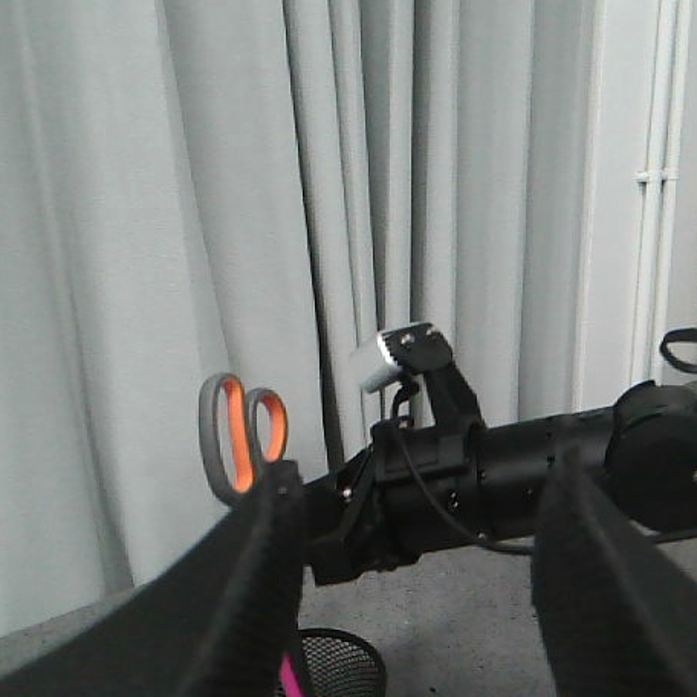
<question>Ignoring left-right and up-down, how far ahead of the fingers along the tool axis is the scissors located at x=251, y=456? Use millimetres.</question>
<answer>That'd be 223 mm.</answer>
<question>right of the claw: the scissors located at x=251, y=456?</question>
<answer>Nope.</answer>
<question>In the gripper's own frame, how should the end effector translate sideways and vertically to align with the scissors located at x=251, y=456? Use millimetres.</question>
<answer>Shift 81 mm to the left and 129 mm down.</answer>
